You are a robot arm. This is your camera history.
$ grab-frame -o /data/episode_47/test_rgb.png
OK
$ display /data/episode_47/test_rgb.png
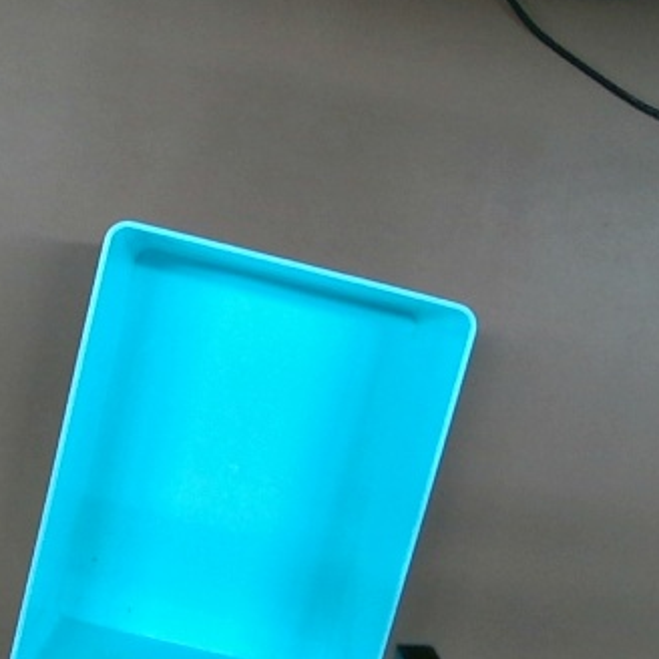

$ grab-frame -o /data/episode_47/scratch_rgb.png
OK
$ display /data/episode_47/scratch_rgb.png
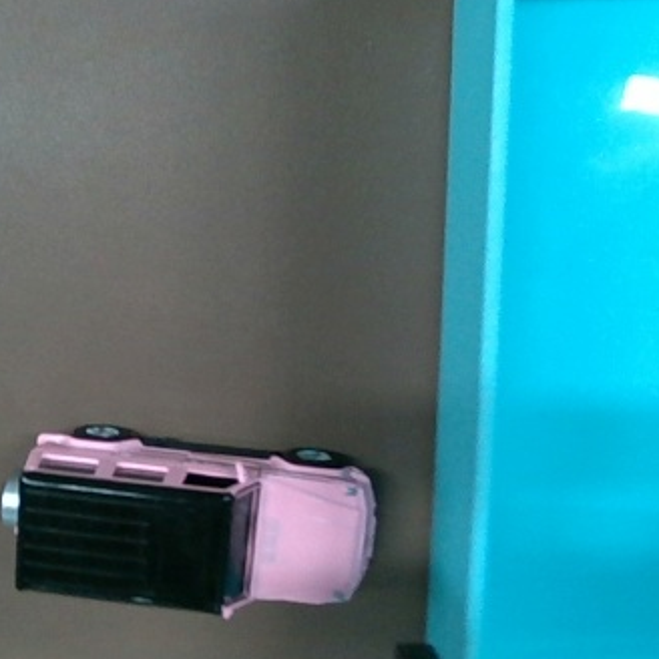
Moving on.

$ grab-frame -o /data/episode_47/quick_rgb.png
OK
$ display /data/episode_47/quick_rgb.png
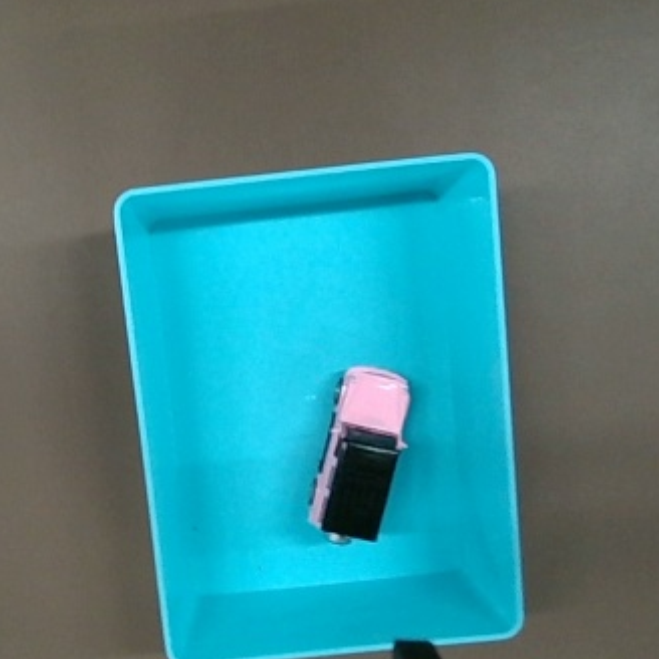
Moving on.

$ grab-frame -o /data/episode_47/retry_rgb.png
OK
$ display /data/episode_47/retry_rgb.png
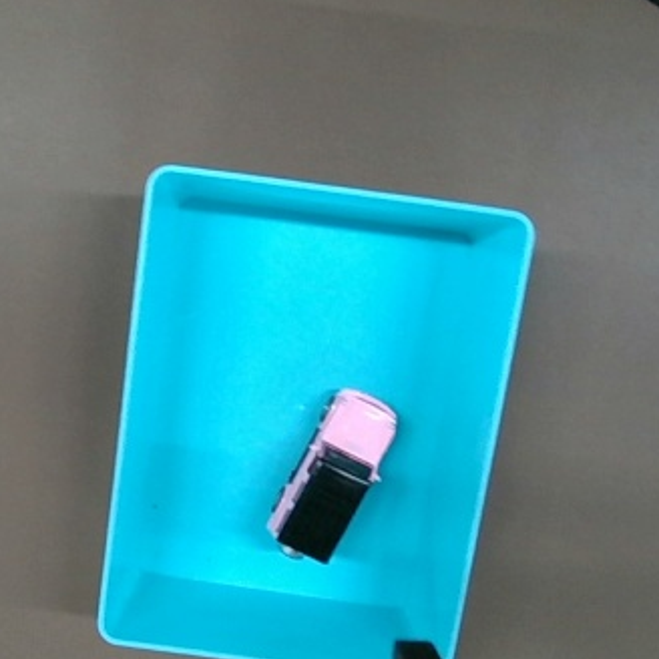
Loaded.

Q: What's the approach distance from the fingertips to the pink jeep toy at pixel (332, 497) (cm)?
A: 39.1
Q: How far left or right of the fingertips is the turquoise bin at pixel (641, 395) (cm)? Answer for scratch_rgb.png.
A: 16.5 right
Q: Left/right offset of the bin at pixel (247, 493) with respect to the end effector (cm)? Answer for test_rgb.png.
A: 3.4 right
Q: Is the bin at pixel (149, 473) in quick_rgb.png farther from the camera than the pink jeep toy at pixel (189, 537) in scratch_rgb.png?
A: Yep.
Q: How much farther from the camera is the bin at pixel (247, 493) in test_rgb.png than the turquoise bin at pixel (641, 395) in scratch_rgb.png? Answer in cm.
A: 32.3
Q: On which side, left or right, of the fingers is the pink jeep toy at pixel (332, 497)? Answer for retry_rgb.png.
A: right
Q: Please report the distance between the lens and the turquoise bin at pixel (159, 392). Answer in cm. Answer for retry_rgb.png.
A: 59.9
